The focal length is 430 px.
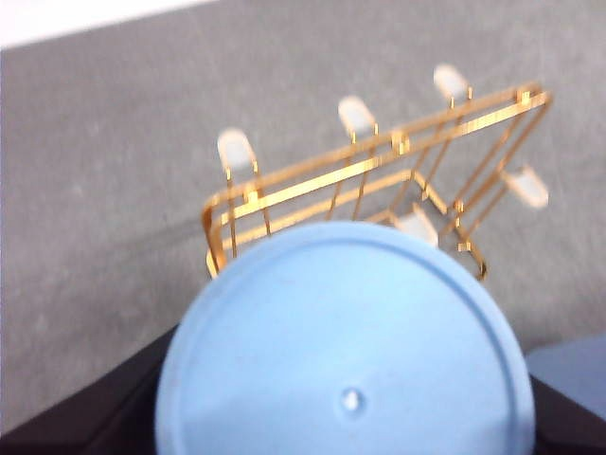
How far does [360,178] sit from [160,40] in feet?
1.00

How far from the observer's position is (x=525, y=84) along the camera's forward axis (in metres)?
0.53

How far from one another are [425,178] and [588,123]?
22.6cm

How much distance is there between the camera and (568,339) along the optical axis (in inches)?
14.91

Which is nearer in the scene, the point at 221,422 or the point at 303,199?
the point at 221,422

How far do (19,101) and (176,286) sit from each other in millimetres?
285

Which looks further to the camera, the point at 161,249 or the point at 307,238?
the point at 161,249

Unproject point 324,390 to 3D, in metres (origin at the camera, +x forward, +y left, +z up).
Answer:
(0.075, -0.002, -0.028)

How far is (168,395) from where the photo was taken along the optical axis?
72 mm

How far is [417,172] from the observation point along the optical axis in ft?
1.48

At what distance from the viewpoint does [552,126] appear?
1.646 ft

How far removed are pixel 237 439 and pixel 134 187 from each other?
39.3 cm

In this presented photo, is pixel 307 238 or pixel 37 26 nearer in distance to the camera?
pixel 307 238

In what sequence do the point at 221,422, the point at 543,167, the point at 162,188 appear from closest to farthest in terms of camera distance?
the point at 221,422
the point at 162,188
the point at 543,167

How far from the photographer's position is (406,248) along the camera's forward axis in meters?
0.08

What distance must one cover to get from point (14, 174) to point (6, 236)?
0.07 m

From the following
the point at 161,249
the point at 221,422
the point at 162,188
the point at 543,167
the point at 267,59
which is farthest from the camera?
the point at 267,59

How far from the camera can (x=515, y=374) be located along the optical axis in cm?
7.4

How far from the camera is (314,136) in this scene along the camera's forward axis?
469 mm

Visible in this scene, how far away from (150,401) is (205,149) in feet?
1.31

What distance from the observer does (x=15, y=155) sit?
1.407 ft

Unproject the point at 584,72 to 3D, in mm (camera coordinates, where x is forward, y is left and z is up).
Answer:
(553, -345, 198)

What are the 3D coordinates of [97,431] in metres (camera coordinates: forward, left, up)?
(0.066, 0.033, -0.031)
